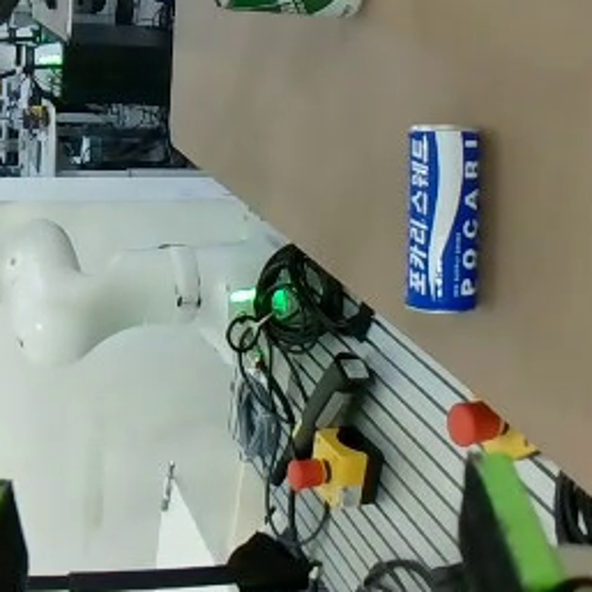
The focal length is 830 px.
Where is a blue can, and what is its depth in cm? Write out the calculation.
Location: (445, 155)
Opposite edges: (442, 312), (445, 128)
Size in pixels = sqrt((445 - 442)^2 + (312 - 128)^2) = 184 px
Real size: about 13.0 cm
Depth = focal length * real size / size in pixels = 830 * 13.0 / 184 = 58.6 cm
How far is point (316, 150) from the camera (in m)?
0.83
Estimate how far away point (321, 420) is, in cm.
100.1
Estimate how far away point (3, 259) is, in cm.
111.8
